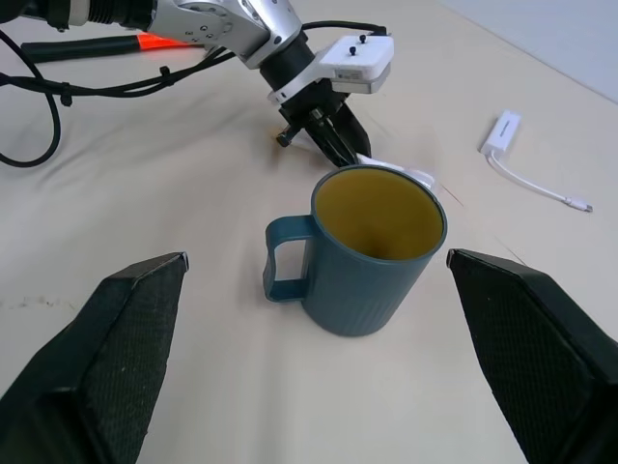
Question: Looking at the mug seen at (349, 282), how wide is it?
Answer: Around 76mm

